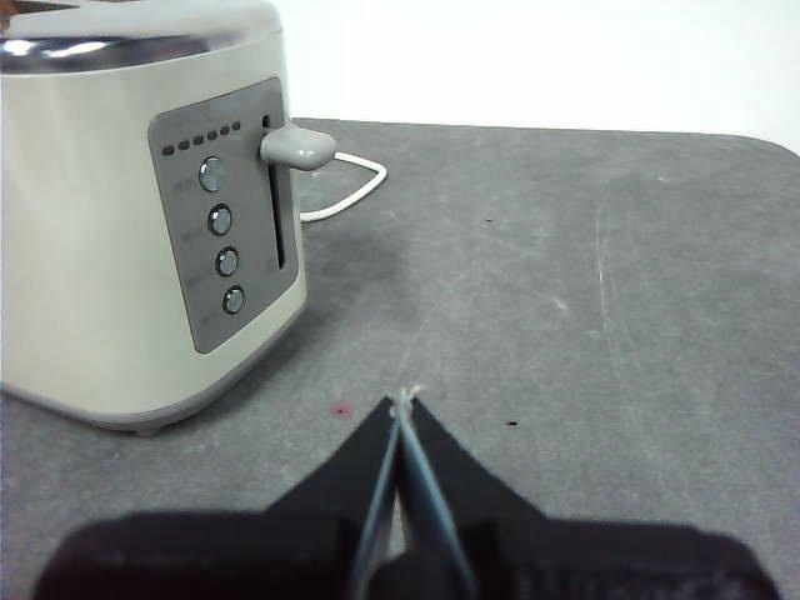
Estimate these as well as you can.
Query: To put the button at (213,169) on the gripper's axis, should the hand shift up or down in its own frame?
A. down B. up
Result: B.
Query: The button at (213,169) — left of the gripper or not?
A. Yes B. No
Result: A.
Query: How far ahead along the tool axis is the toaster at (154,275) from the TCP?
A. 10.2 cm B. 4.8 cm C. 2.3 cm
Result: A.
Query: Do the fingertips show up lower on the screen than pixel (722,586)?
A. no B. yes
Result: A.
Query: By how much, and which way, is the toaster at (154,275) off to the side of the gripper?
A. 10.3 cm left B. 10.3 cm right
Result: A.
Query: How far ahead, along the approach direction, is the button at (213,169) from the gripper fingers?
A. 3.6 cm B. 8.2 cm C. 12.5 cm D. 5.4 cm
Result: C.
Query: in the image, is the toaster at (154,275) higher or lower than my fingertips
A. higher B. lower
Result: A.
